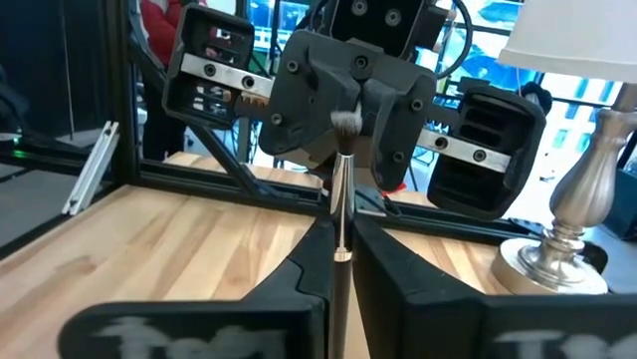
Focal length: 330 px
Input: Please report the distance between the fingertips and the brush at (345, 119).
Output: approx 4 cm
